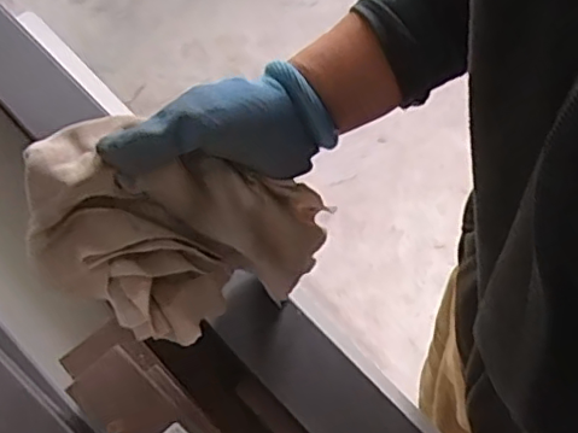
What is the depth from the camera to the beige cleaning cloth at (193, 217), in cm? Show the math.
Opposite edges: (24, 151), (314, 266)
True span across the view ≈ 19.9 cm
Apparent span = √((314 − 24)² + (266 − 151)²) = 312 px
Focal length ≈ 680 px
Distance from the camera = focal length × true span / apparent span = 680 × 19.9 / 312 = 43.4 cm
